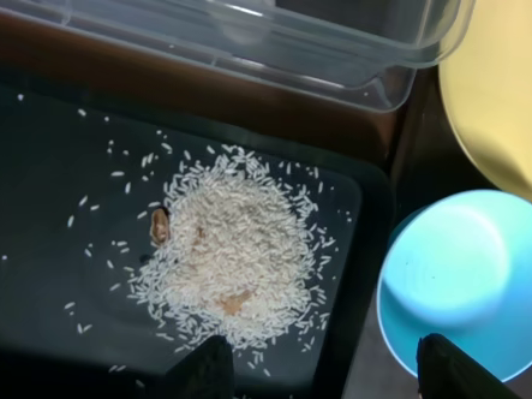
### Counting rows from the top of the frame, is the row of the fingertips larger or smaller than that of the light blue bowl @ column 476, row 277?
Larger.

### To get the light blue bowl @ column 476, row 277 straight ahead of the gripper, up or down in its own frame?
Down.

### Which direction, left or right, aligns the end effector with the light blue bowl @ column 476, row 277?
Right.

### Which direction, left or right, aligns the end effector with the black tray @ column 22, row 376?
Left.

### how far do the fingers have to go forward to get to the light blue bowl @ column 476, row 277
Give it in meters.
0.155 m.

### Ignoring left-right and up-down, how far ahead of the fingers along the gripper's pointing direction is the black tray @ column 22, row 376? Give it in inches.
4.0 in.

